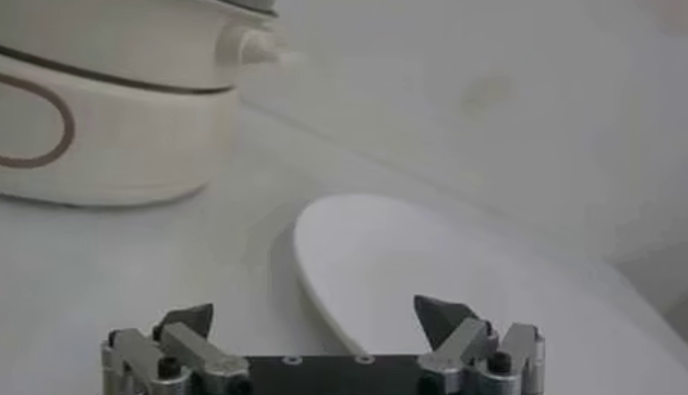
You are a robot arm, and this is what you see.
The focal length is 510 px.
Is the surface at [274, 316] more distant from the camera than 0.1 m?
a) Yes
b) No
a) Yes
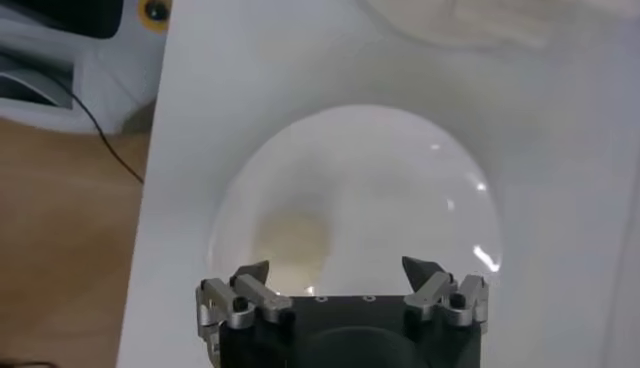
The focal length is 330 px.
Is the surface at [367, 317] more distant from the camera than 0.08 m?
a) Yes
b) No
a) Yes
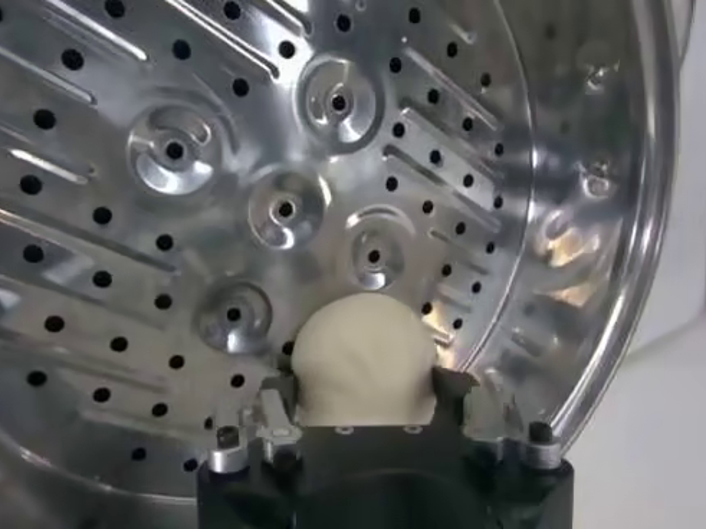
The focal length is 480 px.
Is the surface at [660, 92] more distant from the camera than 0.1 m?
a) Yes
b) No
a) Yes
